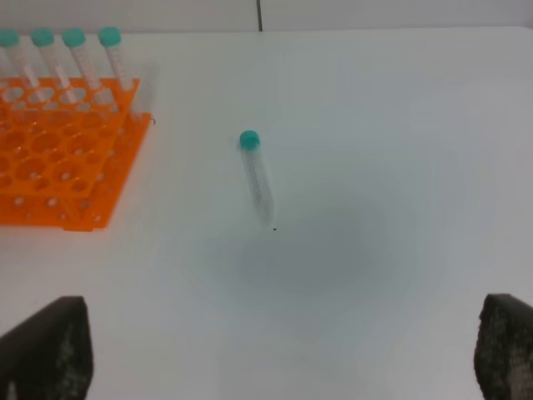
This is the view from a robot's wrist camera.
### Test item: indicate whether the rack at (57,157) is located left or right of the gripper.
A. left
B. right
A

